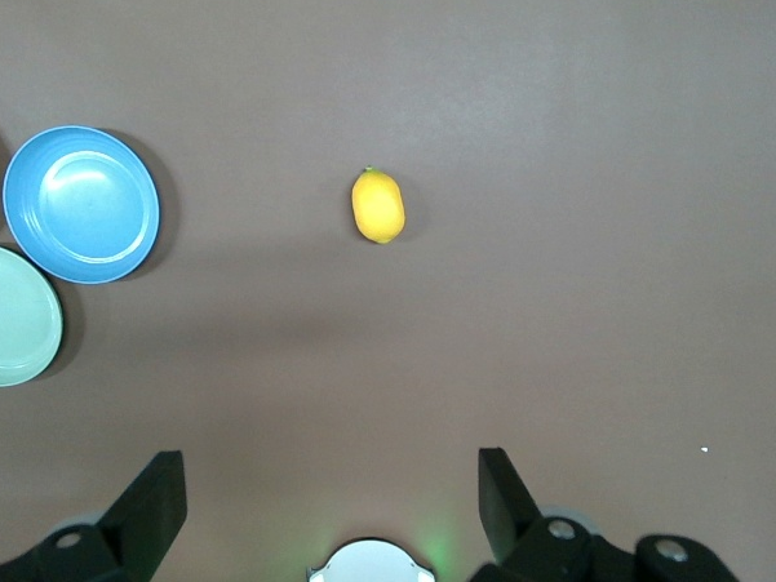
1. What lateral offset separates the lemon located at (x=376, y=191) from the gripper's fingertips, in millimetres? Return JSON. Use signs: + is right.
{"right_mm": 27}
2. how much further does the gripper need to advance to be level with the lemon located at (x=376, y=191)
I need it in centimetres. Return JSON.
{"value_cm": 42.5}
